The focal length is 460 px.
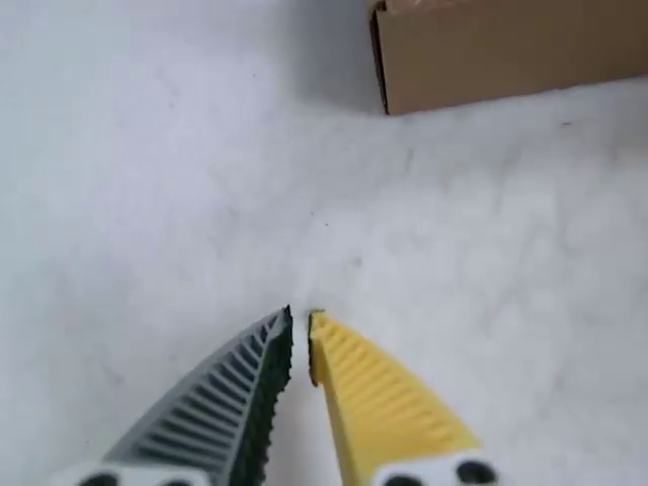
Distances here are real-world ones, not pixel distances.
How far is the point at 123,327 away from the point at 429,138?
0.444ft

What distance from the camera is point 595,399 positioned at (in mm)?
132

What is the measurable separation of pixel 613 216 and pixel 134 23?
0.758 feet

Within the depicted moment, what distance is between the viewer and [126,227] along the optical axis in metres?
0.187

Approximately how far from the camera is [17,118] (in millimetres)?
225

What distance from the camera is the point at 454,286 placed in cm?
15.1

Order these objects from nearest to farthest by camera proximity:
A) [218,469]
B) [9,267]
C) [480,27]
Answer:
[218,469]
[480,27]
[9,267]

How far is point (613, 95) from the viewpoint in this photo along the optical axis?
16.4 centimetres

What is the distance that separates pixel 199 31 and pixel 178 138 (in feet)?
0.195

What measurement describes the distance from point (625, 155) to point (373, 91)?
0.093 meters

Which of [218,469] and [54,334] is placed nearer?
[218,469]

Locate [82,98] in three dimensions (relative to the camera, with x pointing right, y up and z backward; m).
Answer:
(-0.116, 0.070, -0.220)

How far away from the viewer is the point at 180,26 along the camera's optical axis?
0.223m

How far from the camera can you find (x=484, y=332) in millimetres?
144

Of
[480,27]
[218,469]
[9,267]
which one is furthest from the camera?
[9,267]

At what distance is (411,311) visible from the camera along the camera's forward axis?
0.496ft

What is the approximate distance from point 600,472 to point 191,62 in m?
0.220

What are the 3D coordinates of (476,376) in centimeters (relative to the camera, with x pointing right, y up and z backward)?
(4.6, -4.0, -14.1)

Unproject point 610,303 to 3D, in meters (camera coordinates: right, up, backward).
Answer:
(0.087, -0.018, -0.140)

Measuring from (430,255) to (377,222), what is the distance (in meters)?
0.023

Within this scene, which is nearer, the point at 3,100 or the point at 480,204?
the point at 480,204

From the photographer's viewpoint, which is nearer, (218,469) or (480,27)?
(218,469)

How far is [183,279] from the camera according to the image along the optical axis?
173mm
